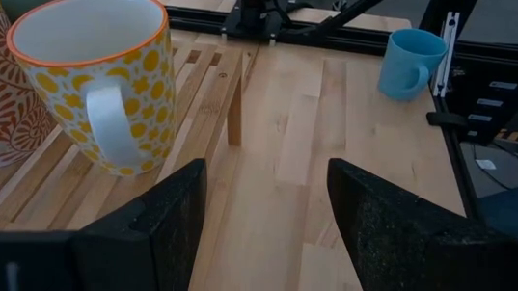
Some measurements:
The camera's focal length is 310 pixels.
Question: Tapping the blue mug near 413,68 on its right edge sends it which way, away from the centre or toward the centre of the image?
Answer: Toward the centre.

Question: Poking the yellow-dotted mug near 90,40 so it drifts away from the blue mug near 413,68: left or right side, as the camera sees it?
Answer: Right.

